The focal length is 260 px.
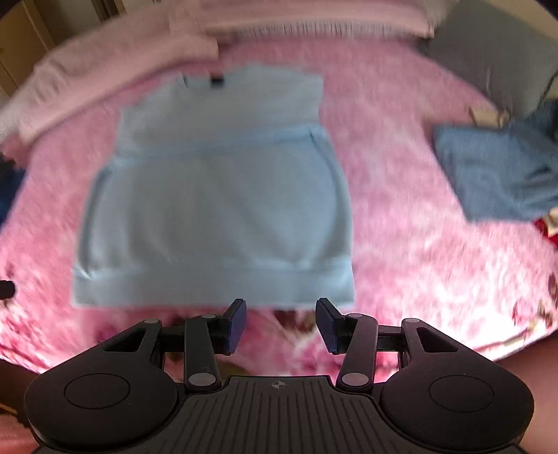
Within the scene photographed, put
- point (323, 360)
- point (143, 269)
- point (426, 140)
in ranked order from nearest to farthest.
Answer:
point (323, 360) < point (143, 269) < point (426, 140)

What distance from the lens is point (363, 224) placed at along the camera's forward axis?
35.3 centimetres

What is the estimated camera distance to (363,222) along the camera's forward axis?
35.5 centimetres

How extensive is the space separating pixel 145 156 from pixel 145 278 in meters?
0.26

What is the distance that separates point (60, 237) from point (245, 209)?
0.40 metres

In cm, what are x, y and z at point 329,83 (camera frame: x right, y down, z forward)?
(11.7, -36.1, 50.3)

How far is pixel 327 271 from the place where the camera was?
314 millimetres

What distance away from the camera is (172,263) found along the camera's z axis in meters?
0.34

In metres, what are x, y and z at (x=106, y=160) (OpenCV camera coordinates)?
(-0.380, -0.179, 0.461)

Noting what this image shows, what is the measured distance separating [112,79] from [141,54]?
0.12m

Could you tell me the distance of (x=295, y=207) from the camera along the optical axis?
1.195 feet

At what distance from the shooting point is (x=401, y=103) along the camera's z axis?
1.538 feet

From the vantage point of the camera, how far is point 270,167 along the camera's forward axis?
40.0cm

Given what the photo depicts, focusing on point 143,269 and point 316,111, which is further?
point 316,111

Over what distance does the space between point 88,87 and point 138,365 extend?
2.885 feet

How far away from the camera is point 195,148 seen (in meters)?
0.44

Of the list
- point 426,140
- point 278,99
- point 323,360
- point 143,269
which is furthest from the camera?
point 278,99

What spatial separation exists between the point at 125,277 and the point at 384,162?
455 millimetres

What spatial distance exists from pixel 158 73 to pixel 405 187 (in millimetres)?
720

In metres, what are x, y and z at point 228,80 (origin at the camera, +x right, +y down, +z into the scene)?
(-0.120, -0.391, 0.532)

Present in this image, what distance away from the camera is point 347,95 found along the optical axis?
48.2cm

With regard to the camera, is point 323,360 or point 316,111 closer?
point 323,360

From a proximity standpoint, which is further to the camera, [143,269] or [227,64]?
[227,64]
